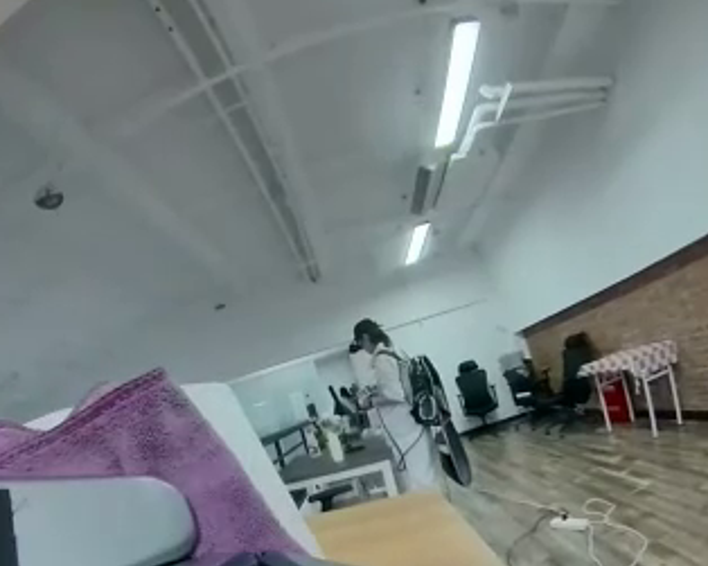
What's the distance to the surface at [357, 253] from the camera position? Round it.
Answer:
Roughly 6.3 m
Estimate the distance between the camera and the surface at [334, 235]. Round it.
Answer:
Roughly 5.5 m
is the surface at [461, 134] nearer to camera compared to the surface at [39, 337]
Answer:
Yes
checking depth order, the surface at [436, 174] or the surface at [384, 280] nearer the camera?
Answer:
The surface at [436, 174]
